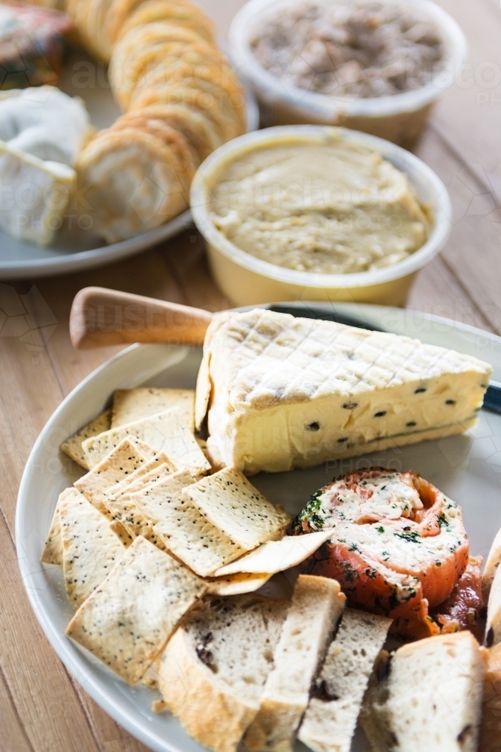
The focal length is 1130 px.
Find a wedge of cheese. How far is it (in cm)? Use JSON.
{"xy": [326, 392], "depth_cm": 45.4}
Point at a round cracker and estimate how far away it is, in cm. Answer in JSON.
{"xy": [128, 183], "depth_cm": 54.3}
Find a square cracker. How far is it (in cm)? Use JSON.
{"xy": [135, 609], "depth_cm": 40.3}
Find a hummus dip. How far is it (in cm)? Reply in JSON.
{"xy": [320, 207], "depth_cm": 54.0}
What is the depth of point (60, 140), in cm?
54.6
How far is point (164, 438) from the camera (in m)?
0.460
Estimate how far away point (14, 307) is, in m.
0.545
